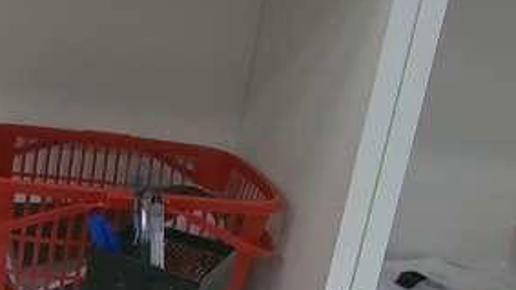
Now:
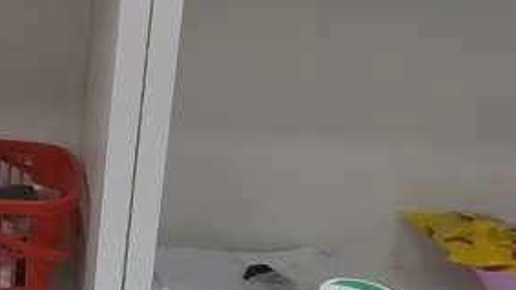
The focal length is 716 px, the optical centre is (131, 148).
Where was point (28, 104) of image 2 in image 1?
[192, 108]
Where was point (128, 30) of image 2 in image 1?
[392, 44]
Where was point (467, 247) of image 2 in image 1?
out of view
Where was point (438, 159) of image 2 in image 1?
out of view
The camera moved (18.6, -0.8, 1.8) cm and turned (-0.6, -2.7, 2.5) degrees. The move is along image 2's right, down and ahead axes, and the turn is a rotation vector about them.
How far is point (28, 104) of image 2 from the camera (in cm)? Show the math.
Same point in image 1: (192, 108)
Lens distortion: small
Without the rotation = (192, 108) rotated by (0.6, 2.7, -2.5) degrees = (224, 97)
Parallax in x = 224 − 28 = 196 px
Pixels from centre = 224 − 131 = 93 px
Depth = (focal length × move right − pixels from centre × move ahead) ÷ parallax = (716 × 18.6 − 93 × 1.8) ÷ 196 = (13317.6 − 167.4) ÷ 196 = 13150.2 ÷ 196 = 67.1 cm
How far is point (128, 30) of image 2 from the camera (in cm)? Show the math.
Same point in image 1: (392, 44)
Lens distortion: small
Without the rotation = (392, 44) rotated by (0.6, 2.7, -2.5) degrees = (426, 22)
Parallax in x = 426 − 128 = 298 px
Pixels from centre = 426 − 131 = 295 px
Depth = (focal length × move right − pixels from centre × move ahead) ÷ parallax = (716 × 18.6 − 295 × 1.8) ÷ 298 = (13317.6 − 531) ÷ 298 = 12786.6 ÷ 298 = 42.9 cm
